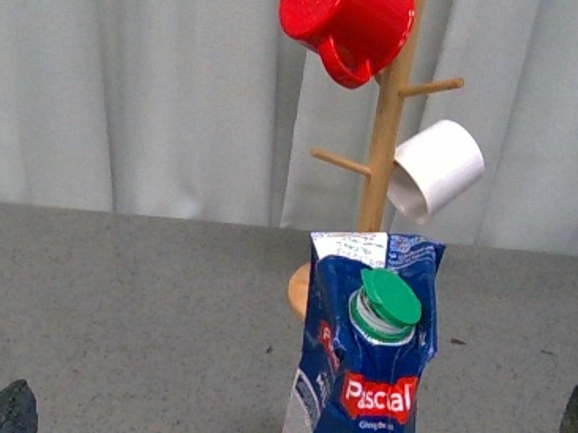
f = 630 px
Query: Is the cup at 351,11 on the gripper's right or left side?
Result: right
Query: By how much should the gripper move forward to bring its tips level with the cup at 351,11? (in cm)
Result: 36.7
